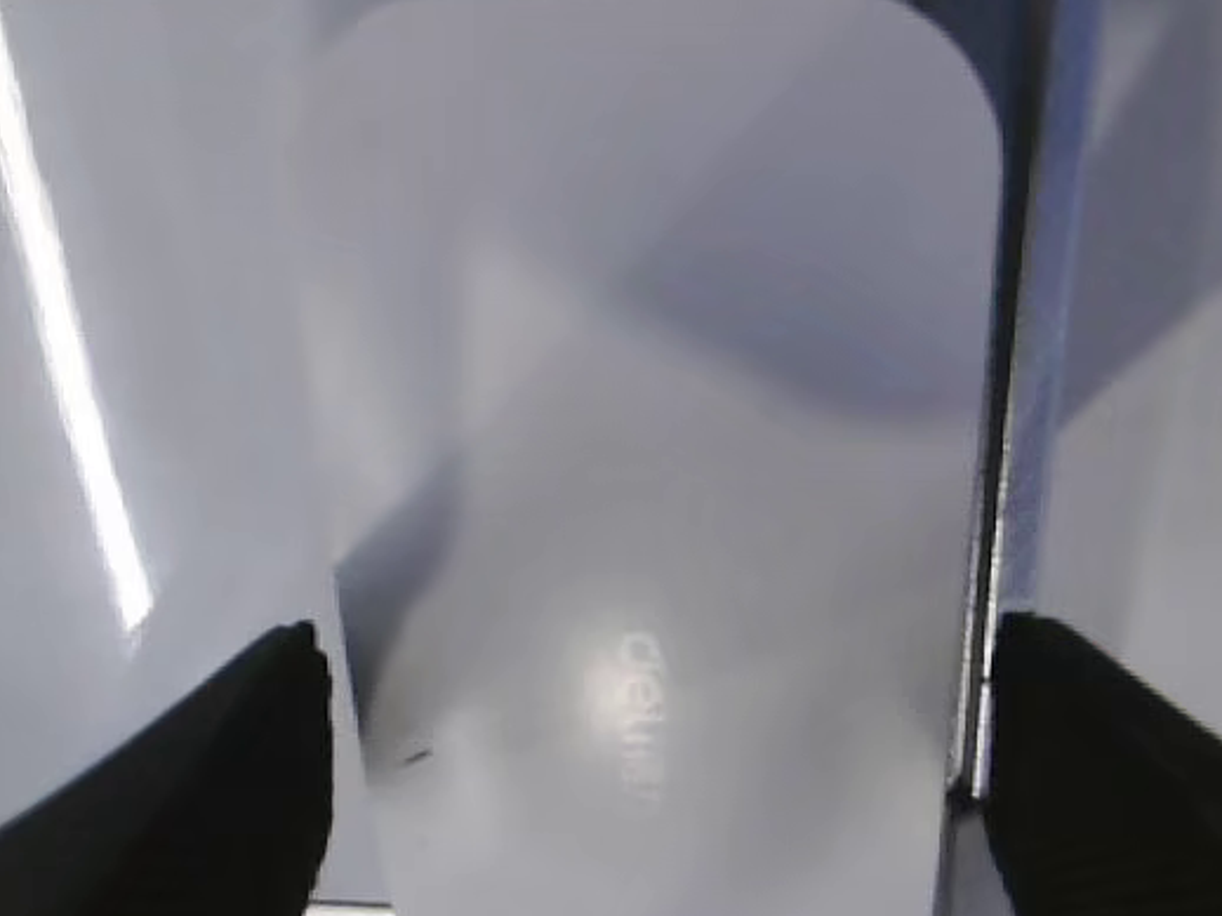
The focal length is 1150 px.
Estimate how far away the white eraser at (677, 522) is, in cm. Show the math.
Physical size ≈ 6.1 cm
Endpoints: (335, 522), (973, 522)
Size in the image = 973 - 335 = 638 px
Distance = focal length × physical size / size in the image = 1150 × 6.1 / 638 = 11.0 cm
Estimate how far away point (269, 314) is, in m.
0.15
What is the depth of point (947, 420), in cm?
10.6
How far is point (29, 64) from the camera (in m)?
0.14
